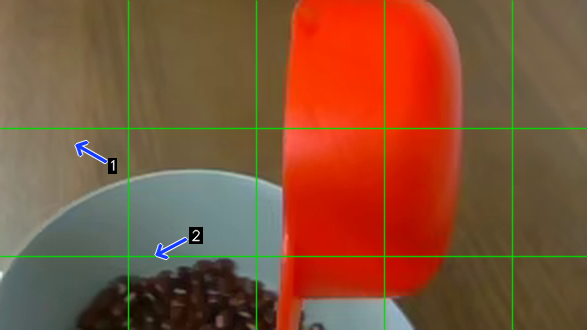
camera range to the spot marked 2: 9.6 inches
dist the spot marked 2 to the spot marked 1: 5.6 inches
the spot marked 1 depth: 14.2 inches
